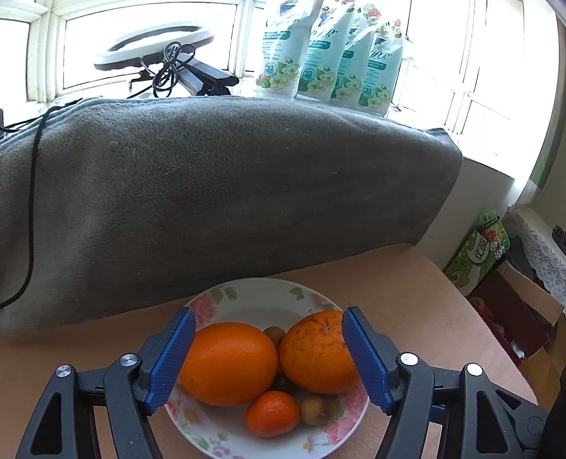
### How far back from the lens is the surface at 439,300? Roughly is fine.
Roughly 29 cm.

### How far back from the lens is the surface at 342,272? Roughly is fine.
Roughly 30 cm.

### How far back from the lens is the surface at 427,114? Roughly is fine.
Roughly 131 cm.

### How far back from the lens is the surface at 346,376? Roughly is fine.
Roughly 14 cm.

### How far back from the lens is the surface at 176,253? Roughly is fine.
Roughly 17 cm.

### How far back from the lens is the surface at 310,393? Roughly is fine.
Roughly 16 cm.

